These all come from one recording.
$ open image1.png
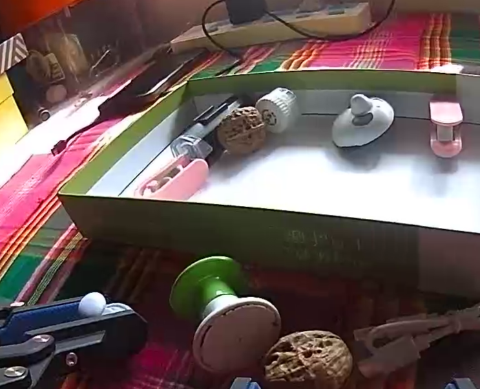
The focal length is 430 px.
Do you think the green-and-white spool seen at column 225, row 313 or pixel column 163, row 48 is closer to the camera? In this photo, of the green-and-white spool seen at column 225, row 313 and pixel column 163, row 48, the one closer to the camera is the green-and-white spool seen at column 225, row 313.
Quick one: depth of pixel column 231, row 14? Pixel column 231, row 14 lies at roughly 530 mm from the camera.
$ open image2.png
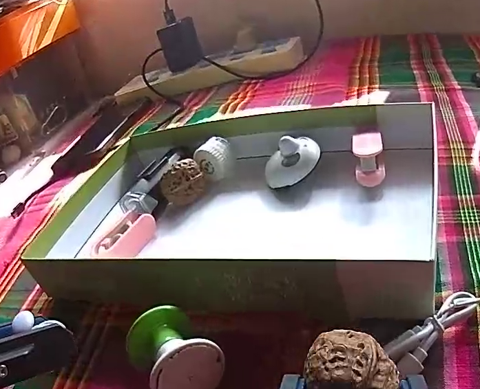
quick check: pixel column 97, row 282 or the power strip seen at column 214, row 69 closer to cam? From the camera's viewpoint, the closer of pixel column 97, row 282 and the power strip seen at column 214, row 69 is pixel column 97, row 282.
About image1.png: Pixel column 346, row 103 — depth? Along the camera's viewing axis, pixel column 346, row 103 is 278 mm out.
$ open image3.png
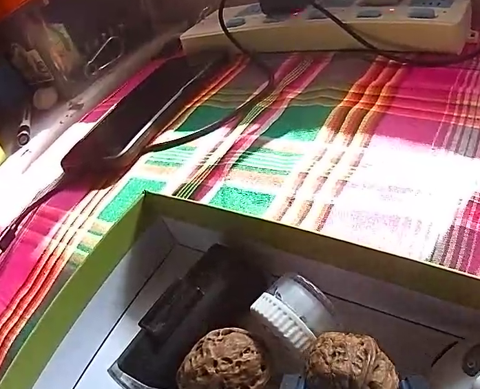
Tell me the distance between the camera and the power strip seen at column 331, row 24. The range from the camera to the power strip seen at column 331, row 24 is 309 mm.
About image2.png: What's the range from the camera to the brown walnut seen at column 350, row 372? The brown walnut seen at column 350, row 372 has a depth from the camera of 102 mm.
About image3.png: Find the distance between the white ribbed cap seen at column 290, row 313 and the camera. The distance between the lens and the white ribbed cap seen at column 290, row 313 is 123 mm.
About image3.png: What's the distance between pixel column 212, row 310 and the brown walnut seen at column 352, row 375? Measured in 3D, the distance from pixel column 212, row 310 to the brown walnut seen at column 352, row 375 is 60 mm.
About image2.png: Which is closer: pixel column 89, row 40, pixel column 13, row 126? Between pixel column 13, row 126 and pixel column 89, row 40, the nearer to the camera turns out to be pixel column 13, row 126.
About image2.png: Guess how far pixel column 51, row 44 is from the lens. Pixel column 51, row 44 lies at roughly 598 mm from the camera.
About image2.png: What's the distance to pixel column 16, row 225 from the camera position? Pixel column 16, row 225 appears at a camera distance of 398 mm.
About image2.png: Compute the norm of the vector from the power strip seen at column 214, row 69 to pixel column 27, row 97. The direct distance between the power strip seen at column 214, row 69 and pixel column 27, row 97 works out to 312 mm.
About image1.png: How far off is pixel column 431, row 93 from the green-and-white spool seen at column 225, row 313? As the crow flies, the green-and-white spool seen at column 225, row 313 to pixel column 431, row 93 is 195 mm.
